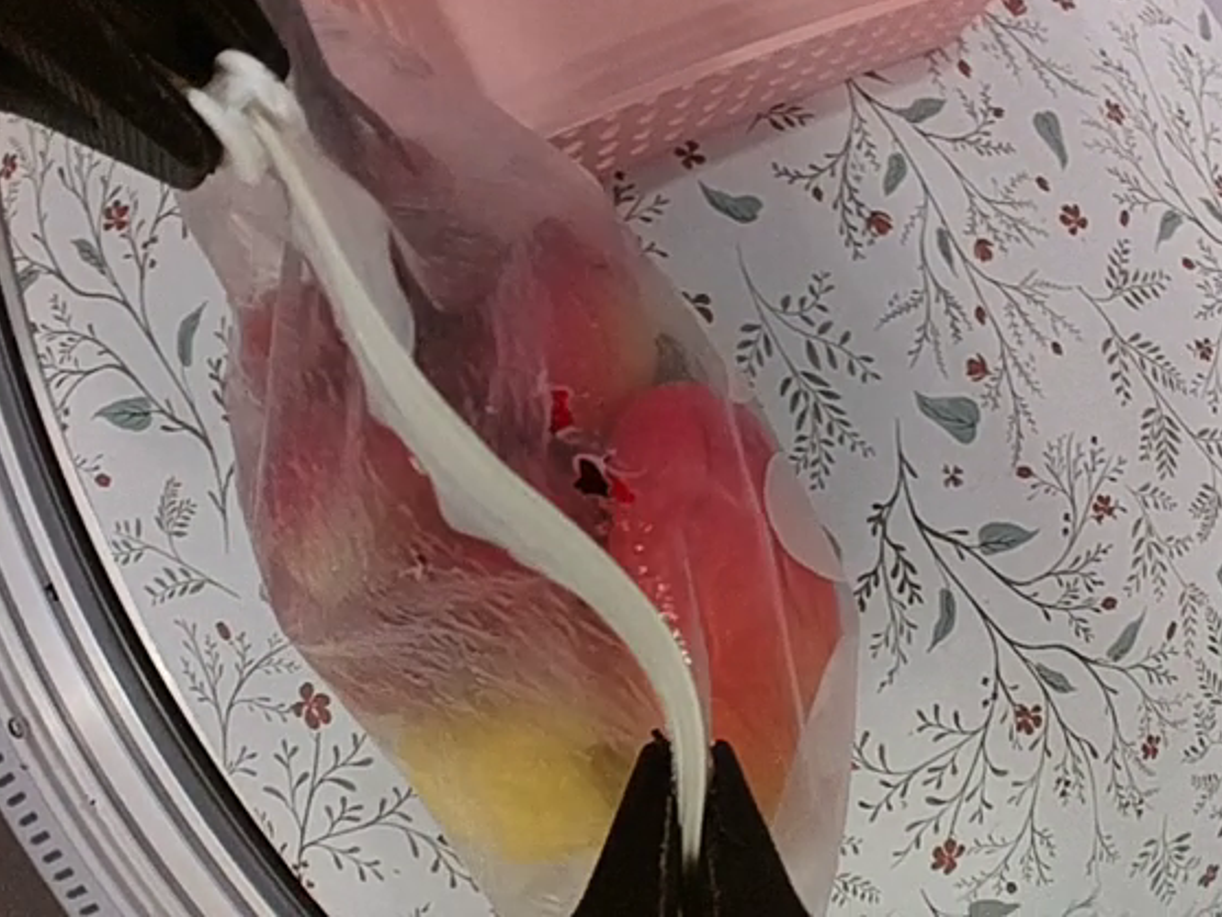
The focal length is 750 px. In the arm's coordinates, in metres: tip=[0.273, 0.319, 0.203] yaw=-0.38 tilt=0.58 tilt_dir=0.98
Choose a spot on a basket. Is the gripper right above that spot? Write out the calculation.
Basket: at (637, 7)
Going straight down, the gripper lands at: (617, 585)
Gap right in the image ≈ 0.012 m
Gap up in the image ≈ 0.251 m
Image right, in the arm's axes = (cos(yaw), sin(yaw)) = (cos(-0.38), sin(-0.38)) = (0.929, -0.371)
Image up, in the arm's axes = (-sin(yaw), cos(yaw)) = (0.371, 0.929)
Move = gap right × image right + gap up × image up = 0.012 × (0.929, -0.371) + 0.251 × (0.371, 0.929) = (0.104, 0.229) m
Goal = tip + move = (0.273, 0.319) + (0.104, 0.229) = (0.377, 0.548) m
Distance to move = √(0.104² + 0.229²) = 0.252 m
Lined up (within 0.02 m)? 0.252 ≥ 0.02, so no
